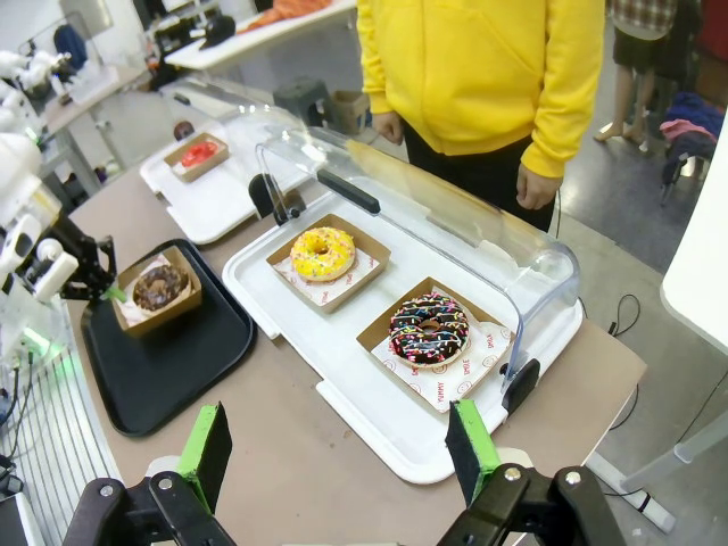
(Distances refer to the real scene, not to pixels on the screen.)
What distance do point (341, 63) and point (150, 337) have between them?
2.582 metres

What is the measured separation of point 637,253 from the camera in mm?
1419

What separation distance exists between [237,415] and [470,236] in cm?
36.3

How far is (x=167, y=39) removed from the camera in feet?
9.113

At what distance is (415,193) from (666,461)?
0.906m

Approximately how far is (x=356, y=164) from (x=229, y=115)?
1.112ft

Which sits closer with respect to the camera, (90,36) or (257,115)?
(257,115)

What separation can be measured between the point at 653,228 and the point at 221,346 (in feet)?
5.728

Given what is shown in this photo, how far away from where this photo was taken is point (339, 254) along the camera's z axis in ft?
1.838

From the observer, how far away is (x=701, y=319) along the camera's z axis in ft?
1.399

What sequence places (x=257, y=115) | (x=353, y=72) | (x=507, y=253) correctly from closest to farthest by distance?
1. (x=507, y=253)
2. (x=257, y=115)
3. (x=353, y=72)

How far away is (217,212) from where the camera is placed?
74.3cm

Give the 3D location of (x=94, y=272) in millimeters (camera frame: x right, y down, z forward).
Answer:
(-378, -19, 515)

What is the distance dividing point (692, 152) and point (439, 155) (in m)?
1.451

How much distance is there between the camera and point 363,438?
436 mm

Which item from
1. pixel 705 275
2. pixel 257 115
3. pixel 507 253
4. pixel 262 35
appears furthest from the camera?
pixel 262 35

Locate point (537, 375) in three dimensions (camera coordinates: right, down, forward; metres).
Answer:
(0.193, 0.097, 0.411)

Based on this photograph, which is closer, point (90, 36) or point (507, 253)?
point (507, 253)

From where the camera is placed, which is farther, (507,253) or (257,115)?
(257,115)

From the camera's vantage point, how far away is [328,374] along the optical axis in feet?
1.642

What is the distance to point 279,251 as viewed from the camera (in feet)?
2.044

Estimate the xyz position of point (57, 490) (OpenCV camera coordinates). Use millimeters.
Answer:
(-567, 387, 565)

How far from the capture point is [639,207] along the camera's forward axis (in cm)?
153.6
